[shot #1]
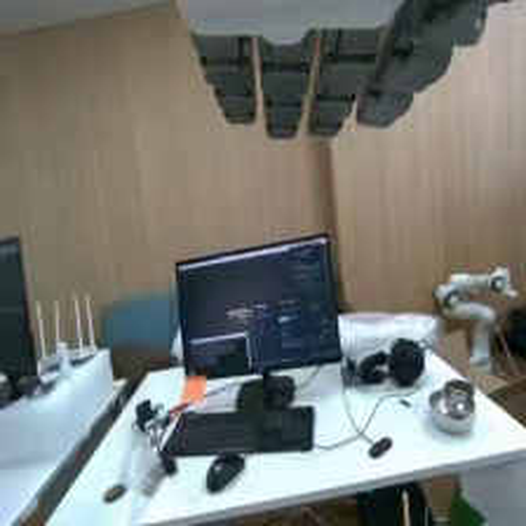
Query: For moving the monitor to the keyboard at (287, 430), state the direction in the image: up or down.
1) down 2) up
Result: 1
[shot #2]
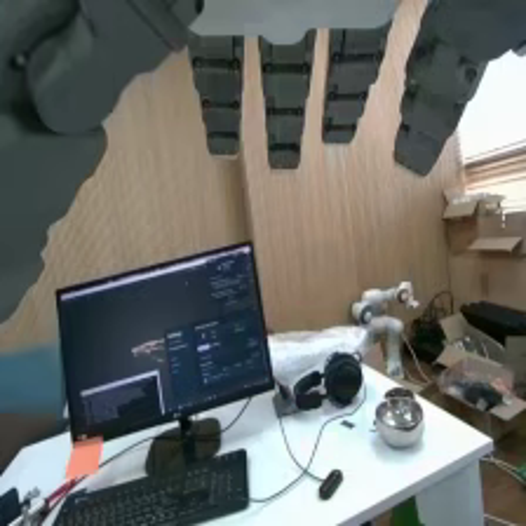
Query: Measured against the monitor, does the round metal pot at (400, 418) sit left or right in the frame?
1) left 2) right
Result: 2
